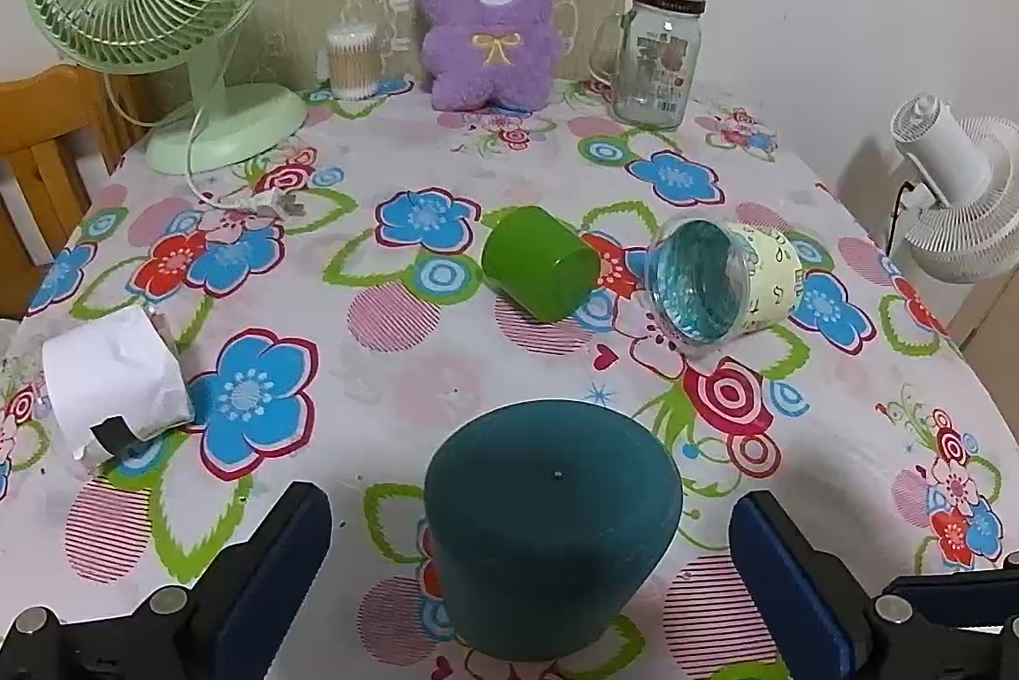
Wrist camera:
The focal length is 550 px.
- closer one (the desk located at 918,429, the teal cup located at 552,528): the teal cup
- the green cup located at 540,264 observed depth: 27.9 cm
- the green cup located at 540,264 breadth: 6.6 cm
